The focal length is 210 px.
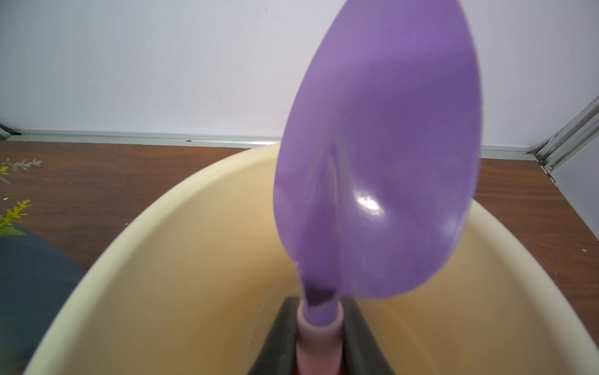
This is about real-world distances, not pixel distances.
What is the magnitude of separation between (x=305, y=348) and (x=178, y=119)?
466mm

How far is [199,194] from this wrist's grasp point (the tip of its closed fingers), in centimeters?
9.3

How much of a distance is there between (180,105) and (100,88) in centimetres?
13.7

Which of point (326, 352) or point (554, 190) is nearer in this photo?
point (326, 352)

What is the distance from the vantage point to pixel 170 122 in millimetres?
419

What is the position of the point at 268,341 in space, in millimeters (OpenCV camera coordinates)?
(-13, 48, 70)

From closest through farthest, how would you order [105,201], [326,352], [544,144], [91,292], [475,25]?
[326,352], [91,292], [475,25], [105,201], [544,144]

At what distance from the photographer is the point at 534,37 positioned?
294 millimetres

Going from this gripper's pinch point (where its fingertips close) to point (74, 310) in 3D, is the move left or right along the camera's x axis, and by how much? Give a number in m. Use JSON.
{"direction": "left", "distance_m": 0.102}

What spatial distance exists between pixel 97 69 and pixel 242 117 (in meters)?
0.241

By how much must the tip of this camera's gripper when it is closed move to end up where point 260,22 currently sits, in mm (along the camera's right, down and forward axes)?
(-69, -269, 200)

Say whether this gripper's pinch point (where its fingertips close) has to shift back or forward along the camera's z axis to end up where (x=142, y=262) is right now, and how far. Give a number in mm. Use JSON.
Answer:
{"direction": "forward", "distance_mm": 19}

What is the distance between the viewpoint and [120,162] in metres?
0.411

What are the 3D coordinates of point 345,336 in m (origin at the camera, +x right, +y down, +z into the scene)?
(0.011, 0.043, 0.065)

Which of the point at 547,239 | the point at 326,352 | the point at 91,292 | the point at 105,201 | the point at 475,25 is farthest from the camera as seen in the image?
the point at 105,201

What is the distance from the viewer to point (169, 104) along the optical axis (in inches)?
15.42

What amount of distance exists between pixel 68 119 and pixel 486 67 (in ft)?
2.541

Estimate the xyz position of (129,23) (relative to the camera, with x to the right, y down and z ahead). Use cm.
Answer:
(-25.9, -22.1, 30.1)

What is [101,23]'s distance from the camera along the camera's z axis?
30.3 cm

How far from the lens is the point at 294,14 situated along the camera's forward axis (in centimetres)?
28.7

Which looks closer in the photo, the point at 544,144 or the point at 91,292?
the point at 91,292

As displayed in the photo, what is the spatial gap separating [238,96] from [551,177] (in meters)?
0.634

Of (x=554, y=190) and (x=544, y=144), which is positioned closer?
(x=554, y=190)

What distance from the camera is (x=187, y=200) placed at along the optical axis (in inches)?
5.13

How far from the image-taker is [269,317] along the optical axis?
0.683ft

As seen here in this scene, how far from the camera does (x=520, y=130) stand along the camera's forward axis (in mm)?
402

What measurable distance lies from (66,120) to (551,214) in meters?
0.922
